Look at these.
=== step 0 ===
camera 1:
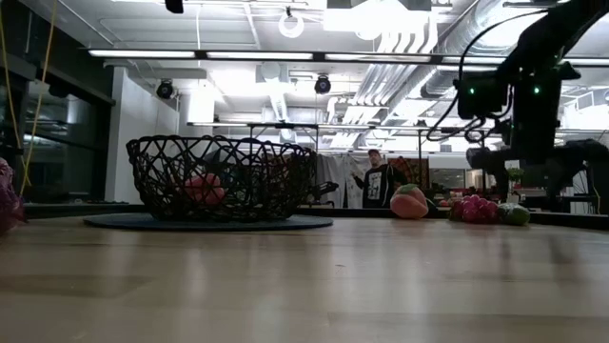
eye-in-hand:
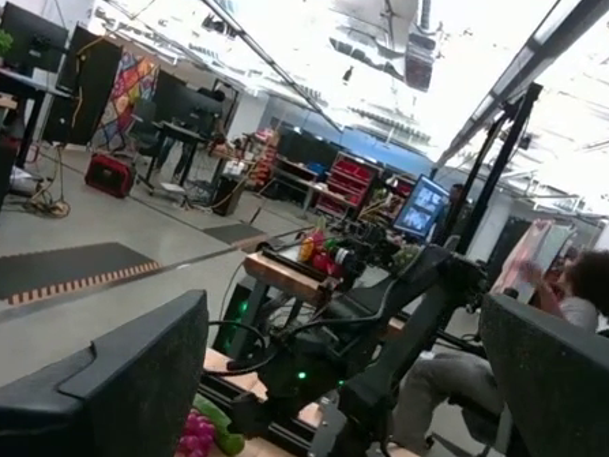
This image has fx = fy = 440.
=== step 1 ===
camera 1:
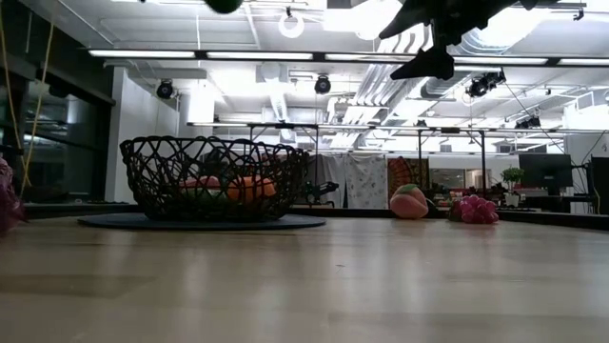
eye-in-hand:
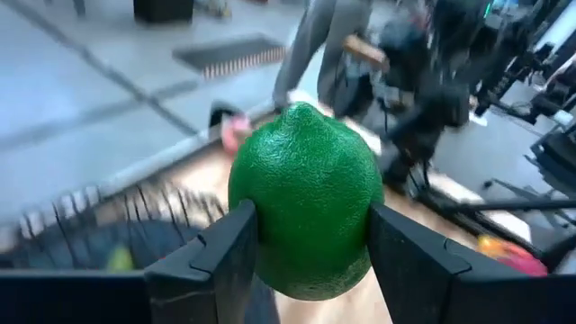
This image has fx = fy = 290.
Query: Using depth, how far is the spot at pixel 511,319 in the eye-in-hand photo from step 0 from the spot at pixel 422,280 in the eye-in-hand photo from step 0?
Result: 0.6 m
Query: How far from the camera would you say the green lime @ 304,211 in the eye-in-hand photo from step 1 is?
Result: 0.1 m
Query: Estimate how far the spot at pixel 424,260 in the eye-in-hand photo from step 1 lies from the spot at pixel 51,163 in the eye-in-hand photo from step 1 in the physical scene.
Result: 2.0 m
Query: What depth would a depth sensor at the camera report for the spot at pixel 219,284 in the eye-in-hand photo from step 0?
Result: 3.8 m
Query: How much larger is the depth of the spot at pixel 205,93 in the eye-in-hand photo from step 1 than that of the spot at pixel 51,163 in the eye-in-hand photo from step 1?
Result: 0.9 m
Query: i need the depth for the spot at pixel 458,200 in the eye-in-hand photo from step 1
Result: 0.7 m
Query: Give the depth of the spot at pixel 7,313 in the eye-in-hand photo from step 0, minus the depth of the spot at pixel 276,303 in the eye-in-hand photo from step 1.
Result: 1.9 m
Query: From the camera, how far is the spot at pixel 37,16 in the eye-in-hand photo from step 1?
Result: 2.6 m
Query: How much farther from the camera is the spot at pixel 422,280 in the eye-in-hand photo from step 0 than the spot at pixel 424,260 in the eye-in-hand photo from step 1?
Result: 0.6 m
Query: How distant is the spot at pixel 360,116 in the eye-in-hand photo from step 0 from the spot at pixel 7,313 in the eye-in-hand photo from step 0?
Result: 4.1 m
